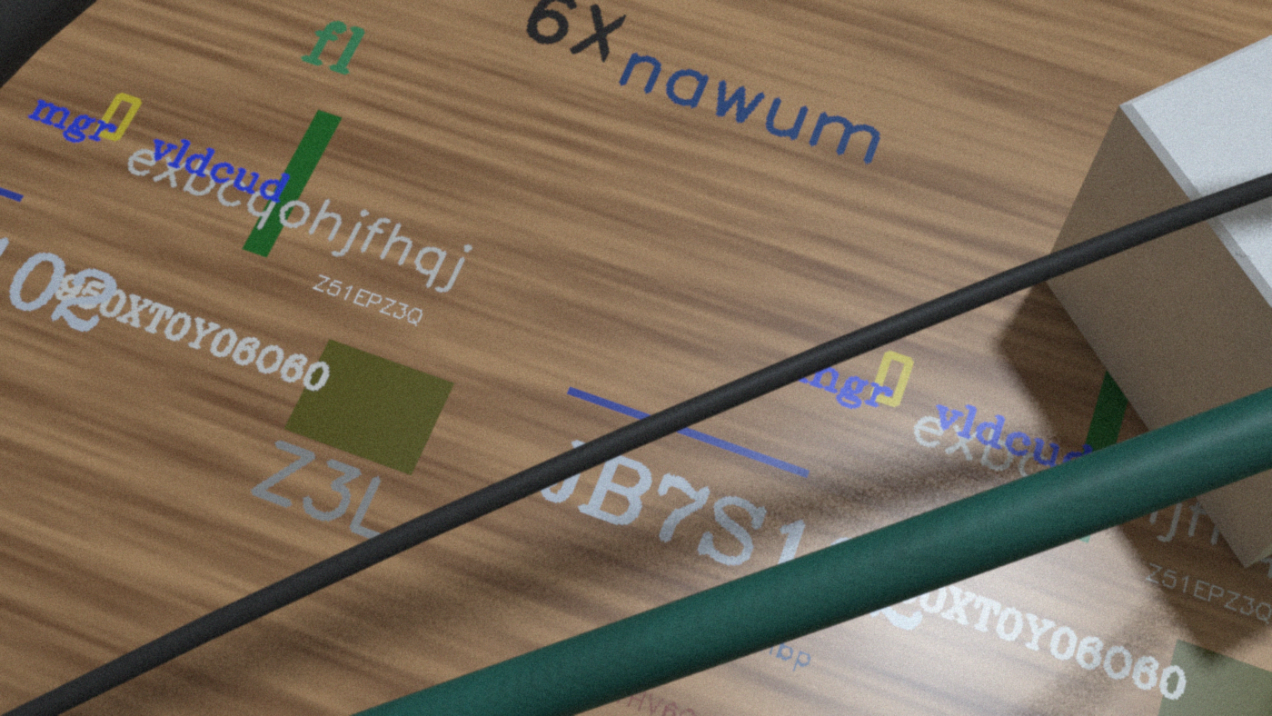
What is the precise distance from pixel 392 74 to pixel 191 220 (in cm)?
8.3

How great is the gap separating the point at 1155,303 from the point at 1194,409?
0.033 m

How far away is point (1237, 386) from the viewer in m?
0.444

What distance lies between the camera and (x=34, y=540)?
489 millimetres

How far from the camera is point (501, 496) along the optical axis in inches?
9.50

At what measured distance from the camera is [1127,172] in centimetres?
44.9

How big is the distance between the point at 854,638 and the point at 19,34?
292 mm

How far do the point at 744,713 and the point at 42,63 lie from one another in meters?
0.317

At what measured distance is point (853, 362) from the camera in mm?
513

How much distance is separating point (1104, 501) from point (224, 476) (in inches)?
12.97

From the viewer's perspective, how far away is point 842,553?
0.752ft

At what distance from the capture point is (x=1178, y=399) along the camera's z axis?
18.74 inches

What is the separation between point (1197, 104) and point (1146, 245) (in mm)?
42

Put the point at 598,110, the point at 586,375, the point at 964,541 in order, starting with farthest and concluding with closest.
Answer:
1. the point at 598,110
2. the point at 586,375
3. the point at 964,541

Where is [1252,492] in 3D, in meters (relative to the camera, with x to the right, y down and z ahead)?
(0.170, 0.037, 0.460)

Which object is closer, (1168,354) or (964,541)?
(964,541)

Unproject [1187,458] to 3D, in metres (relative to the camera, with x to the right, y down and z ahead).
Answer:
(0.075, 0.014, 0.226)

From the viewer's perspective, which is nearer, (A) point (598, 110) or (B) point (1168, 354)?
(B) point (1168, 354)

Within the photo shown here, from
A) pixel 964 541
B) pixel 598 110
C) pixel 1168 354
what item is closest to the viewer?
pixel 964 541

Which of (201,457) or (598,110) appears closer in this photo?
(201,457)

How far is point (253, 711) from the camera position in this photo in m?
0.467

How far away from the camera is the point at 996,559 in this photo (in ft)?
0.746

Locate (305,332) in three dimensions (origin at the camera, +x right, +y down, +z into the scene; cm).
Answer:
(-10.2, -0.8, 51.7)
